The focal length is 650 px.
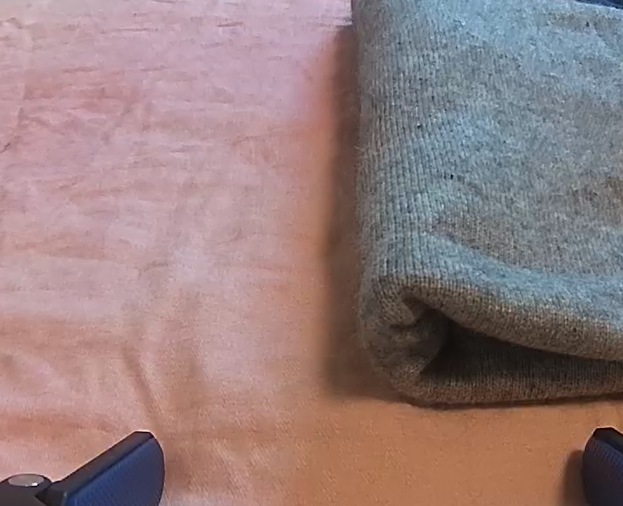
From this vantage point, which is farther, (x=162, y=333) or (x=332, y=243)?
(x=332, y=243)

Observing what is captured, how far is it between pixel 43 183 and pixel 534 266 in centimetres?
18.8

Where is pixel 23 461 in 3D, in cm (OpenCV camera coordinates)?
(-7.2, 5.0, 14.4)

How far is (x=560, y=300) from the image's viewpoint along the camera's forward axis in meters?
0.14

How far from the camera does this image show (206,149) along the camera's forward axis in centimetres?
25.5

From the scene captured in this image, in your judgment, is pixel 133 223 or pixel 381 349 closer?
pixel 381 349

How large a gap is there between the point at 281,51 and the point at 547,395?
0.25m

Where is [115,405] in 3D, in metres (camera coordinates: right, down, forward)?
(-0.050, 0.038, 0.157)

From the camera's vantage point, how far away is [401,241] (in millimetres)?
145

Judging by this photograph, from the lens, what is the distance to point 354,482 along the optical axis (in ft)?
0.45

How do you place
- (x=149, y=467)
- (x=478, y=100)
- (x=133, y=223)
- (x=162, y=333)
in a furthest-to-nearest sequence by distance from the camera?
(x=133, y=223) > (x=478, y=100) > (x=162, y=333) > (x=149, y=467)

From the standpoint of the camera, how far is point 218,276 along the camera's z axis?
0.631 ft

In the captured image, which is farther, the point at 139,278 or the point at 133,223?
the point at 133,223

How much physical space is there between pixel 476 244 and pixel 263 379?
6.2cm

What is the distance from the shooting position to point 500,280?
14.0 centimetres

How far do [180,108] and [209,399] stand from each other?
17.0 cm

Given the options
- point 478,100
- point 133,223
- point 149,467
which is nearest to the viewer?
point 149,467

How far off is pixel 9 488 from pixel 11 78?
31.3cm

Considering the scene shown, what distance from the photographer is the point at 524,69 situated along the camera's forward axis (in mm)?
214

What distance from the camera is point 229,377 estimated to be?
0.529ft

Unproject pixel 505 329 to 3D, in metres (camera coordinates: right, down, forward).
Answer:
(0.042, 0.016, 0.136)

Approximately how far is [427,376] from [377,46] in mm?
133

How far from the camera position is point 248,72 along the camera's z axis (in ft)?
1.04
